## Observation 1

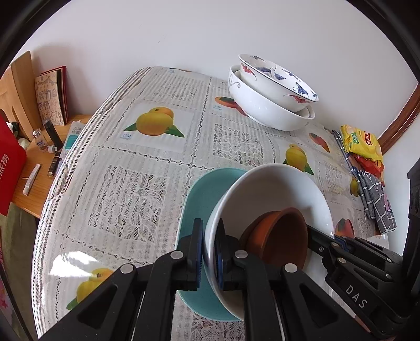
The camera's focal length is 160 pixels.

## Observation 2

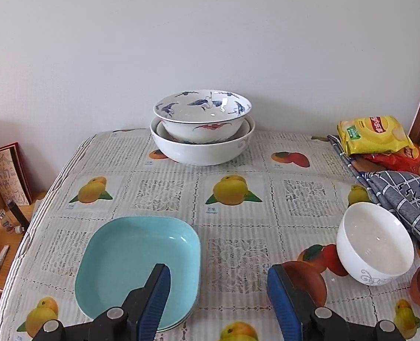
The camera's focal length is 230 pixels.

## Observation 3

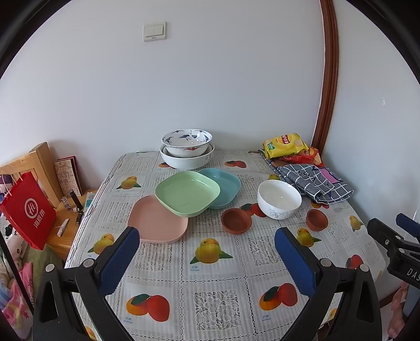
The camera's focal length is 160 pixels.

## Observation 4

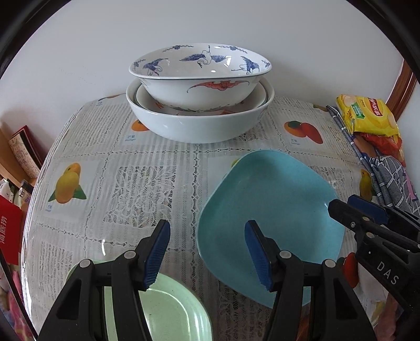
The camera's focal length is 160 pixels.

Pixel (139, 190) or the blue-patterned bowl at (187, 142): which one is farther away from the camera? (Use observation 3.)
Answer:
The blue-patterned bowl at (187, 142)
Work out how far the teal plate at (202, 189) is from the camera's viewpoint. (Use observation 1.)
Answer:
6 in
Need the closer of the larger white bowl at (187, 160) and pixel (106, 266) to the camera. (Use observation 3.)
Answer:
Pixel (106, 266)
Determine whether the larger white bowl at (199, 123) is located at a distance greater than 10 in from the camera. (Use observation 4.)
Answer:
No
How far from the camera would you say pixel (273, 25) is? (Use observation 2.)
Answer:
17 in
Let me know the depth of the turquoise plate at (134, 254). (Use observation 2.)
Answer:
10 in
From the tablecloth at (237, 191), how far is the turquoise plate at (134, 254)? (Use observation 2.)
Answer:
7 in
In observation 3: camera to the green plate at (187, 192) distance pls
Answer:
17 in
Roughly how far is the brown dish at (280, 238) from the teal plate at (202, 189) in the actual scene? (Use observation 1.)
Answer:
3 in
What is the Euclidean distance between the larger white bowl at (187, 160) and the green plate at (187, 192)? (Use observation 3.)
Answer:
5 in
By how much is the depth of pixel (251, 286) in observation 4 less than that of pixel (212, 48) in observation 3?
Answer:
14 in
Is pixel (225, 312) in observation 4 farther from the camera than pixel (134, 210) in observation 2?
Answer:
No
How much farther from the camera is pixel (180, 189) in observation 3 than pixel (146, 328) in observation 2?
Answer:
14 in
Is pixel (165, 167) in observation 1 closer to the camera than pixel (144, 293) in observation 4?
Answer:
No
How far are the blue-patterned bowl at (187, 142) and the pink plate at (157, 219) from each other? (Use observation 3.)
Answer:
14 in
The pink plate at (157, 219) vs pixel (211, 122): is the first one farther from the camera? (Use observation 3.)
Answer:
No
